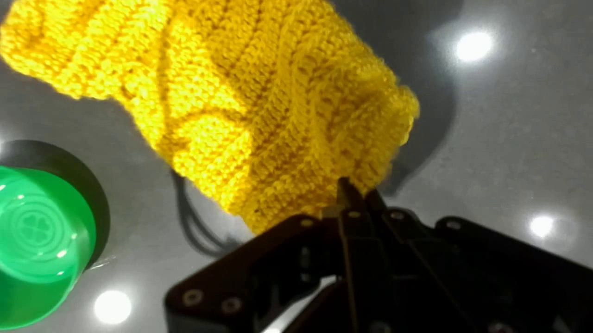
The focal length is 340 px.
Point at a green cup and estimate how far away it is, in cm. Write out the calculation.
Location: (48, 229)
Edges: (48, 173), (48, 315)
Size in pixels = 315 − 173 = 142 px
Real size ≈ 10.3 cm
Distance from the camera = focal length × real size ÷ size in pixels = 340 × 10.3 ÷ 142 = 24.7 cm
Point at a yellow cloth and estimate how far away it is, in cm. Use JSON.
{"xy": [268, 105], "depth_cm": 20.1}
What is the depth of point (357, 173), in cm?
16.9
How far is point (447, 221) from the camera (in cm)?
12.3
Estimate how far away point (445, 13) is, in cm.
26.1
